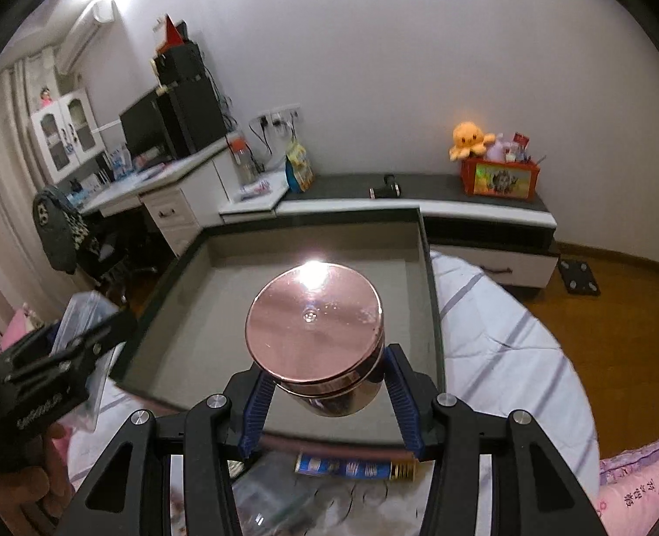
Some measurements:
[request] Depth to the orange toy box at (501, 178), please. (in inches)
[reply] 34.6in
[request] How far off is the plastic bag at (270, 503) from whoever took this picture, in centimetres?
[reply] 13.3cm
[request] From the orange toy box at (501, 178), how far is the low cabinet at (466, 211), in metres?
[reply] 0.238m
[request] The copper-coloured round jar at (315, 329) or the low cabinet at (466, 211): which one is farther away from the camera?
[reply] The low cabinet
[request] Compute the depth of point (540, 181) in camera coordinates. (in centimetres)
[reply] 98.2cm
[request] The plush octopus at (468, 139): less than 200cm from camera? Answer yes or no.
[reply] Yes
